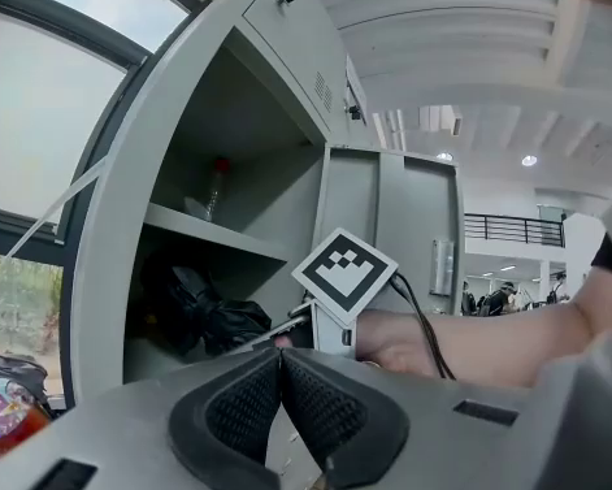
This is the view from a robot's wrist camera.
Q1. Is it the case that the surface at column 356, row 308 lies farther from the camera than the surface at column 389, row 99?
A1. No.

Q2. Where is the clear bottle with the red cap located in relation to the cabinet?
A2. On the shelf inside the cabinet

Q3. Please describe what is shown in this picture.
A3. A wrist-mounted or hand-held gripper faces an open grey metal cabinet containing a red-capped clear bottle on a shelf and a black item below, while a person's arm reaches in from the right beside a black-and-white square marker.

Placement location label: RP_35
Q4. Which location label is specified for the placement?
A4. The specified placement location label is RP_35.

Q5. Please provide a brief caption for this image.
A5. Gripper before an open grey cabinet

